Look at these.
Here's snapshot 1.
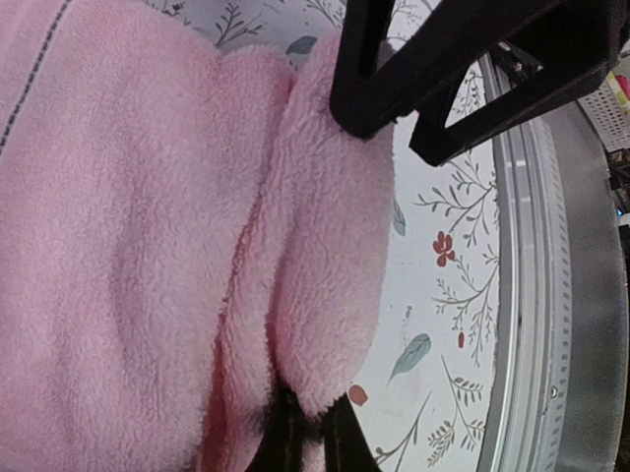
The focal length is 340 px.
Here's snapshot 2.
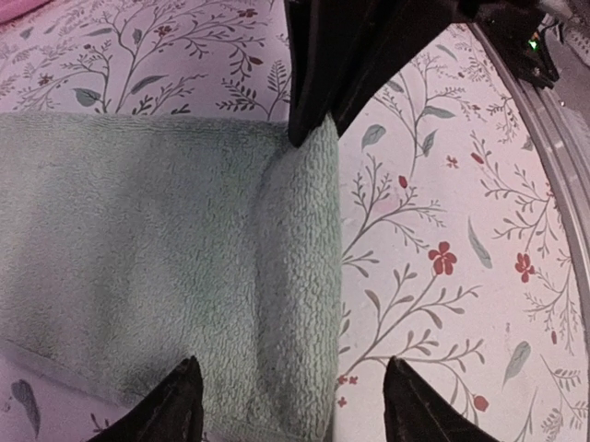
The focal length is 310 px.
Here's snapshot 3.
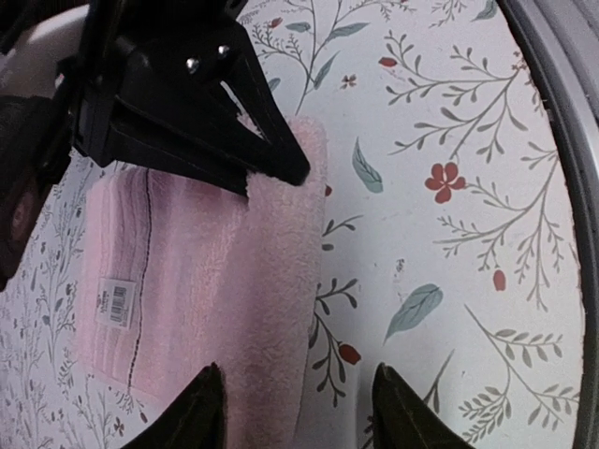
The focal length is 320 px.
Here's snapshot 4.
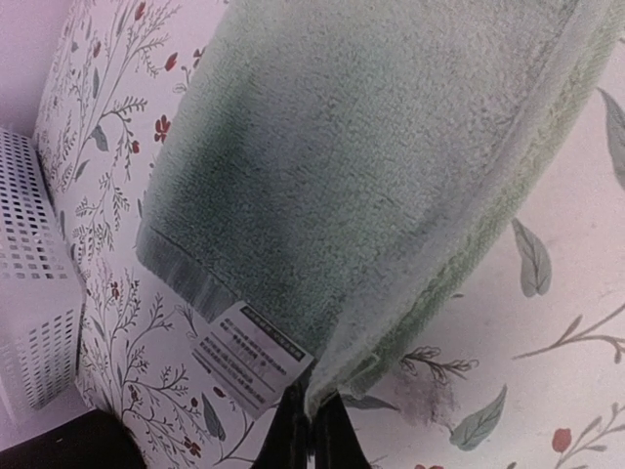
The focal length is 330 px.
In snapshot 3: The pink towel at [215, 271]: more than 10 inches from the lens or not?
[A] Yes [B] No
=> [B] No
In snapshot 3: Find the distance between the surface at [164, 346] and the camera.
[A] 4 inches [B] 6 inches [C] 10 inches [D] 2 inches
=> [B] 6 inches
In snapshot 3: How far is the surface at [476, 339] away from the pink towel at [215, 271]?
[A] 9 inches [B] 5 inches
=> [B] 5 inches
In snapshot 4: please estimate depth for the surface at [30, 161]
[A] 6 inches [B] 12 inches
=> [B] 12 inches
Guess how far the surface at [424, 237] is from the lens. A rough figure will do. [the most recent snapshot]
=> 4 inches.
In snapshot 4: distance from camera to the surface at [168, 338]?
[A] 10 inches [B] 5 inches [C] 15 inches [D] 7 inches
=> [D] 7 inches
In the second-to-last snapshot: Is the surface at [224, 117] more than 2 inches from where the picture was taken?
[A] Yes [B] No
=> [A] Yes
